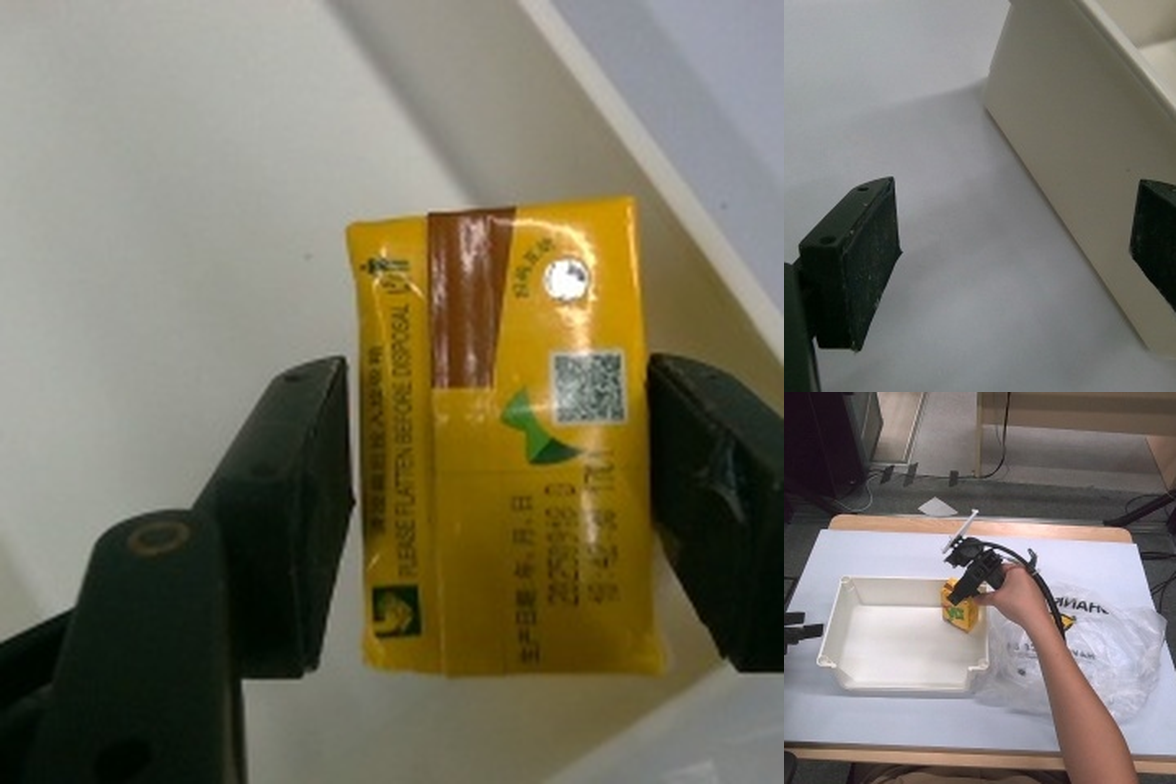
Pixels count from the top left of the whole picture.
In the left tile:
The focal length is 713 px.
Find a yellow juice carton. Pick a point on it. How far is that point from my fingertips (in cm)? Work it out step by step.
Where the fingertips would meet: at (511, 432), depth ≈ 11.2 cm
Yellow juice carton: at (505, 491), depth ≈ 9.4 cm
Forward = object depth - fingertip depth = 9.4 - 11.2 = -1.8 cm
Right of the fingertips ≈ -0.2 cm
Down from the fingertips ≈ 0.7 cm
Total distance = √(forward² + right² + down²) = √((-1.8)² + (-0.2)² + 0.7²) = 1.9 cm
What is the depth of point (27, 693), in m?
0.065
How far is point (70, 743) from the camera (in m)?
0.048
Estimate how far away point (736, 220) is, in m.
0.200
